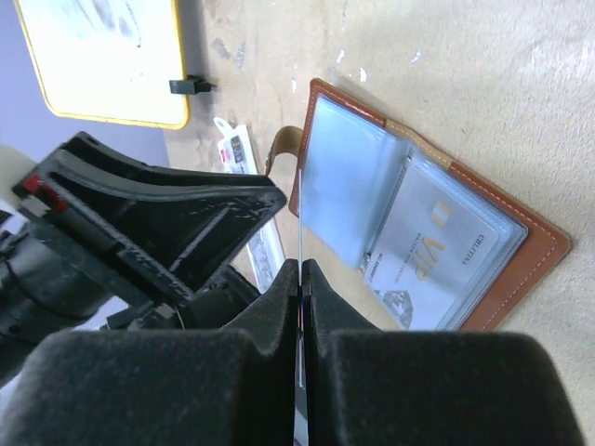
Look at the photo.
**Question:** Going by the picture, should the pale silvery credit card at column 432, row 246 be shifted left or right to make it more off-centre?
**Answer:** Right

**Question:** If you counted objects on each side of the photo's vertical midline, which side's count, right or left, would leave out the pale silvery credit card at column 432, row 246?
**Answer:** Left

